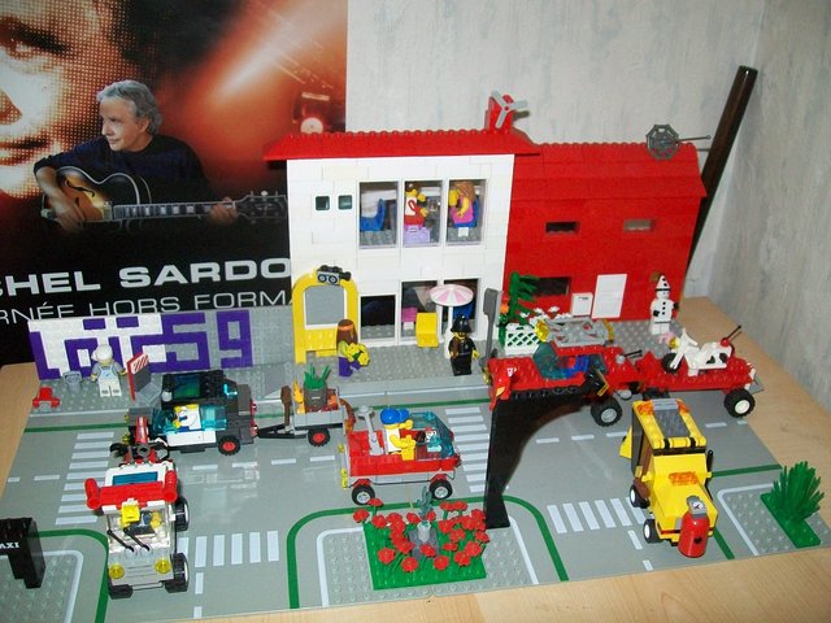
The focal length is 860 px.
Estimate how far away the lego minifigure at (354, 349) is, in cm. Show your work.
Edge pixels: (344, 319), (349, 376)
True size ~ 4.3 cm
Size in the image = sqrt((349 - 344)**2 + (376 - 319)**2) = 57 px
Depth = focal length * true size / size in the image = 860 * 4.3 / 57 = 64.9 cm
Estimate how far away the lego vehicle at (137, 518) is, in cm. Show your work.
Edge pixels: (138, 417), (182, 592)
True size ~ 10.3 cm
Size in the image = sqrt((182 - 138)**2 + (592 - 417)**2) = 180 px
Depth = focal length * true size / size in the image = 860 * 10.3 / 180 = 49.2 cm
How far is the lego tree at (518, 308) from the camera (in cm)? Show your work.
Edge pixels: (521, 274), (504, 346)
True size ~ 5.8 cm
Size in the image = sqrt((521 - 504)**2 + (346 - 274)**2) = 74 px
Depth = focal length * true size / size in the image = 860 * 5.8 / 74 = 67.4 cm
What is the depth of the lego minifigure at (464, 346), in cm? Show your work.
Edge pixels: (457, 317), (468, 375)
True size ~ 4.3 cm
Size in the image = sqrt((468 - 457)**2 + (375 - 317)**2) = 59 px
Depth = focal length * true size / size in the image = 860 * 4.3 / 59 = 62.7 cm
